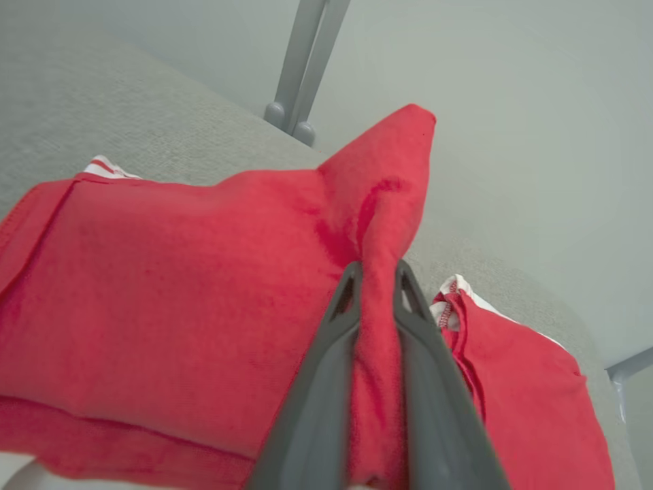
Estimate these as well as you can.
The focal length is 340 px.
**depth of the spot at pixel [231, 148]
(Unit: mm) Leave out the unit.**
313

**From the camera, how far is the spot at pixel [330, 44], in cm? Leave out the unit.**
56.8

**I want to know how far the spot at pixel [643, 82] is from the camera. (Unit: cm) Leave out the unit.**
43.3

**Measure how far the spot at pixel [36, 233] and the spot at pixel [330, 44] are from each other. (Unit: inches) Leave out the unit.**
21.6

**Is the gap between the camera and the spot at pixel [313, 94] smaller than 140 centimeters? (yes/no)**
yes

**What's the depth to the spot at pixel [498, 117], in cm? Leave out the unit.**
53.8

